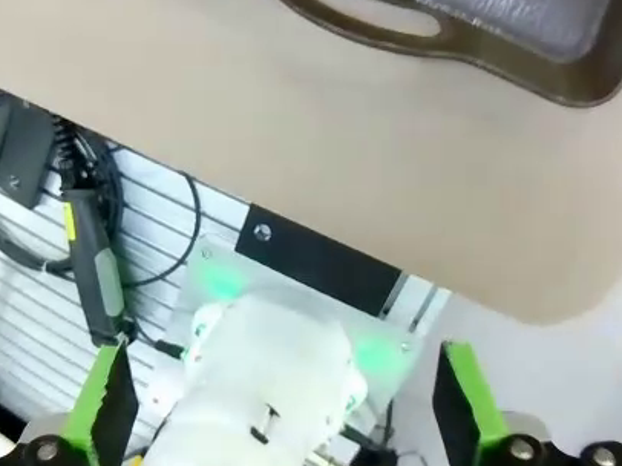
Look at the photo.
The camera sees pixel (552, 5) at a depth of 268 millimeters.
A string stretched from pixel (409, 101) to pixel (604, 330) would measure 1302 millimeters.
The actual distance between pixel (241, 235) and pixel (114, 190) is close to 142 millimeters.
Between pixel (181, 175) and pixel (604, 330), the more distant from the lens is pixel (604, 330).
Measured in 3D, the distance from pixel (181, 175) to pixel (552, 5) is 371 millimeters.
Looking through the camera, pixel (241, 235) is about 518 millimeters away.
